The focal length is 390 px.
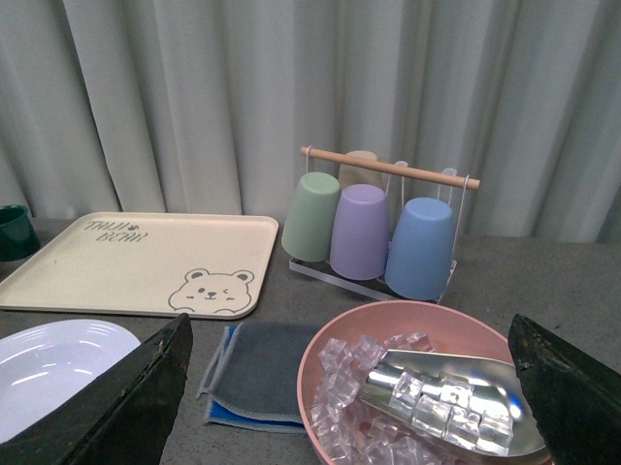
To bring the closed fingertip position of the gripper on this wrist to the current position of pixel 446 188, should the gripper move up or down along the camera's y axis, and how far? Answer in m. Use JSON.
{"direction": "up", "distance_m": 0.091}

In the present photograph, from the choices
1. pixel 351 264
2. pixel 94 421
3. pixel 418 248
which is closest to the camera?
pixel 94 421

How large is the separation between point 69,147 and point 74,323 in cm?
36.4

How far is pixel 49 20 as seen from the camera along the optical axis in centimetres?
56.5

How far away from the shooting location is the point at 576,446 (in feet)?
0.257

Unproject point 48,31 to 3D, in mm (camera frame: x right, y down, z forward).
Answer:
(-392, -307, 570)

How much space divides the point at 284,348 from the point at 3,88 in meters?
0.634

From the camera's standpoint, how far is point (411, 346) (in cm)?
37.3

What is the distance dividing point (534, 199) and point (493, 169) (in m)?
0.086

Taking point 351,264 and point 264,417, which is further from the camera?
point 351,264

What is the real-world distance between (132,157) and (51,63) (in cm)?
17.6

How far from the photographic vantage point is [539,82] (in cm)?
58.4

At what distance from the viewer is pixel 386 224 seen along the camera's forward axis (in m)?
0.475

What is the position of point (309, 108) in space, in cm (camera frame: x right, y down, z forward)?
(-0.3, -20.2, 60.7)

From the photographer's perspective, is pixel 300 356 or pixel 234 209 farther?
pixel 234 209

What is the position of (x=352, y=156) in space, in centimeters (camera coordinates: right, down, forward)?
(5.9, -11.6, 55.3)

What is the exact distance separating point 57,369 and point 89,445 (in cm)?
46.0

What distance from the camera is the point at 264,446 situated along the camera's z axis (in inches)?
14.19

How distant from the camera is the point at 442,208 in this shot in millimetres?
435

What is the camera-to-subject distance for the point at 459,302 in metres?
0.542

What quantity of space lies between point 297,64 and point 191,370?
17.38 inches

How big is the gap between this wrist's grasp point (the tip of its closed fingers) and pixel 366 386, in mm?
254

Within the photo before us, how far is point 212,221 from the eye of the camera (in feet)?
2.395

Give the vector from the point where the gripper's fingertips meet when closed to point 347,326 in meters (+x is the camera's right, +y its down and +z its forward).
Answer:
(0.028, 0.065, 0.274)

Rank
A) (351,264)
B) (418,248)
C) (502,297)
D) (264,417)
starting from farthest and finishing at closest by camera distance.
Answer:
(502,297) > (351,264) > (418,248) > (264,417)

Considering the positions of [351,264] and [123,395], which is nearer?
[123,395]

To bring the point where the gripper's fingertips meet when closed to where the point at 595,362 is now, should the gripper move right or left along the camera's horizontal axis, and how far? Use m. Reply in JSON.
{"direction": "right", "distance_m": 0.051}
